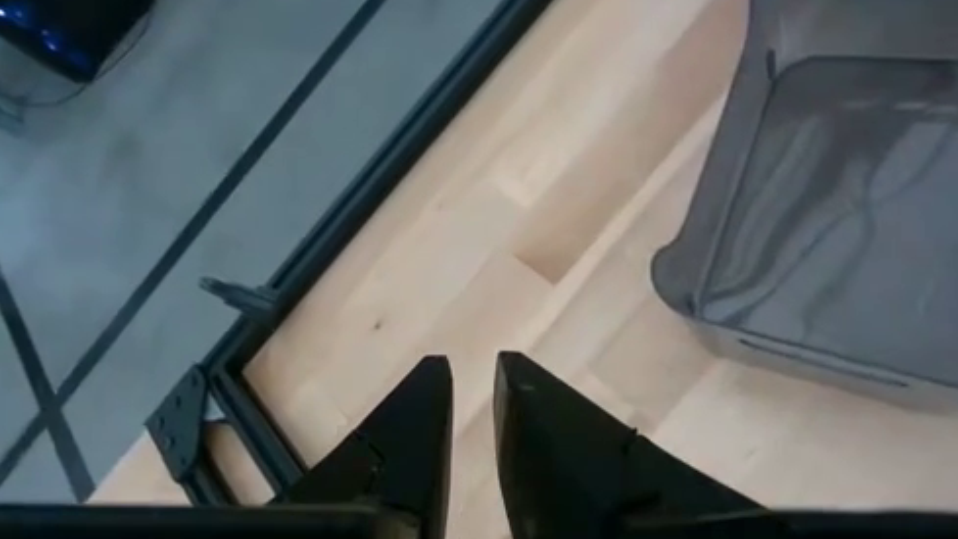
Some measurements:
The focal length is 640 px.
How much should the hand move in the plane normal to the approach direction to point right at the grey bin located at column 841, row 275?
right by 8.0 inches / down by 1.8 inches
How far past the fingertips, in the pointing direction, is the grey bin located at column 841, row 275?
7.7 inches
